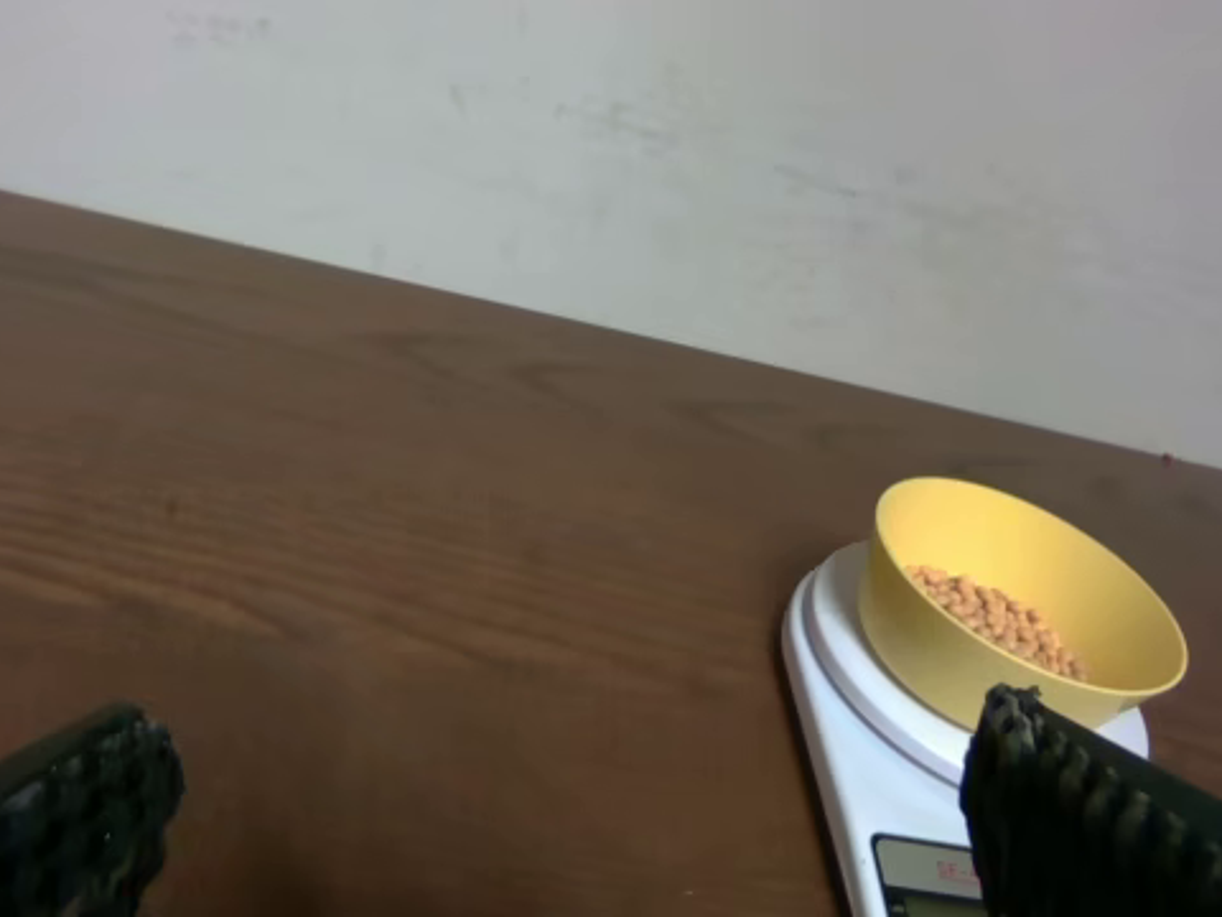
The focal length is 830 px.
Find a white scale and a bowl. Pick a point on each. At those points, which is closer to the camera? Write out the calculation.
White scale: at (884, 747), depth ~ 30.4 cm
Bowl: at (958, 526), depth ~ 37.0 cm
Compare the depths: 30.4 < 37.0
Closer to the camera: white scale
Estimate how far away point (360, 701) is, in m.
0.29
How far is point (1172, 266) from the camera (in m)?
0.62
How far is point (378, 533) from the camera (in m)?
0.36
